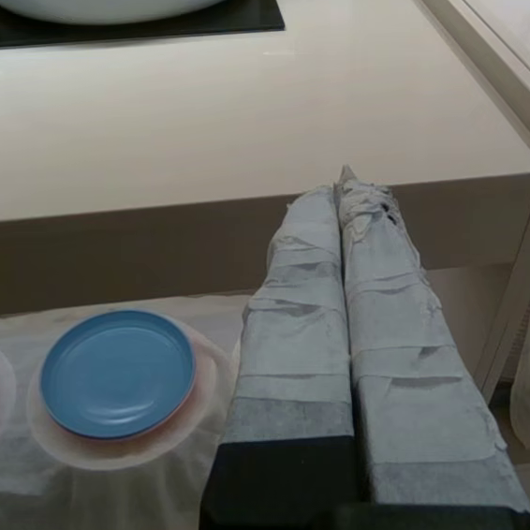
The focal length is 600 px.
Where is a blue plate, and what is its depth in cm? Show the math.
Pixel: (117, 373)
Opposite edges: (43, 399), (191, 350)
Size in the image = sqrt((191 - 43)^2 + (399 - 350)^2) = 156 px
Real size: about 18.9 cm
Distance = focal length * real size / size in the image = 600 * 18.9 / 156 = 72.7 cm
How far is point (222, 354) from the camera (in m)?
0.80
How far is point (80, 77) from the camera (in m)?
0.53
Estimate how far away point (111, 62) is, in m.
0.56
